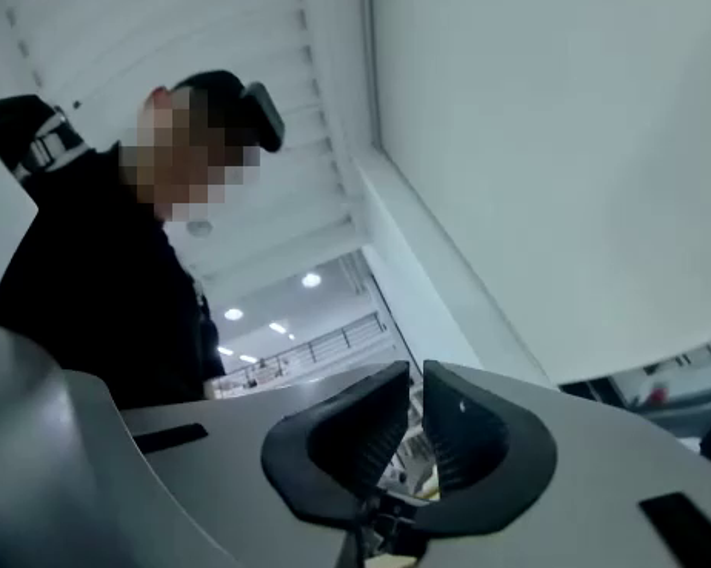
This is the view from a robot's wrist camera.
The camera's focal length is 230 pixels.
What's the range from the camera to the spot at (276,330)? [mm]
~6644 mm.
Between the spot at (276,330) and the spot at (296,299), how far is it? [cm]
~103 cm.
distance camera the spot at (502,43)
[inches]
~12 in.
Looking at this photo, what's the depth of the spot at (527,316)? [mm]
~731 mm.
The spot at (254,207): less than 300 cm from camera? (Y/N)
Y.
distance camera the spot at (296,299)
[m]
~6.67 m.
